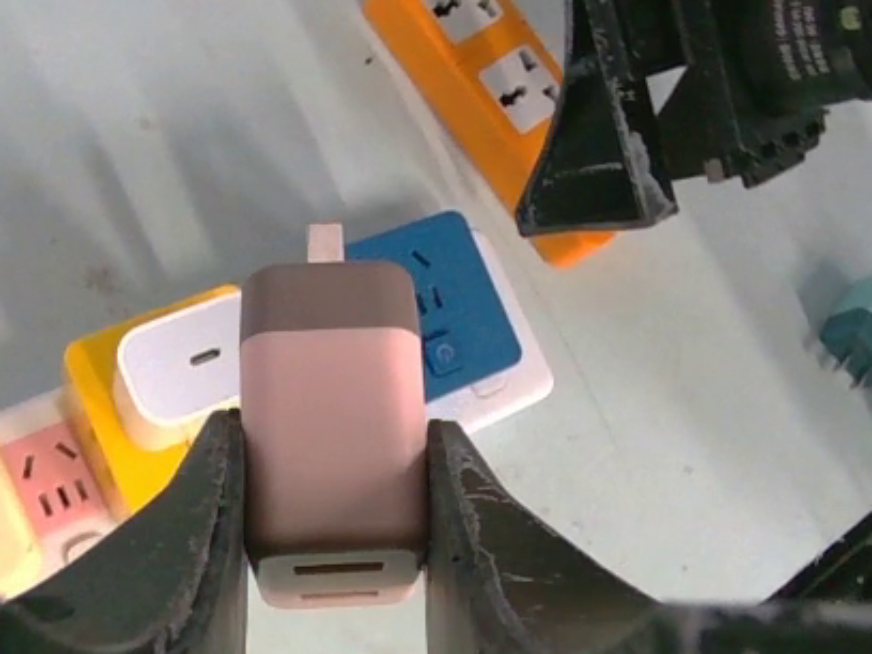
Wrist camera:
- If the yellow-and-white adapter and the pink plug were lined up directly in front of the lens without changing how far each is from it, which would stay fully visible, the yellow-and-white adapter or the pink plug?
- the pink plug
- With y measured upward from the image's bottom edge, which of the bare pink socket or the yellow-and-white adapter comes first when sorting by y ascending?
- the bare pink socket
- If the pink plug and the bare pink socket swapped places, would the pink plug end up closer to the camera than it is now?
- no
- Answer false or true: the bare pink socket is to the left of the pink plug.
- true
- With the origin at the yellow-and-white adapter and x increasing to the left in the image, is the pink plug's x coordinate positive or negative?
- negative
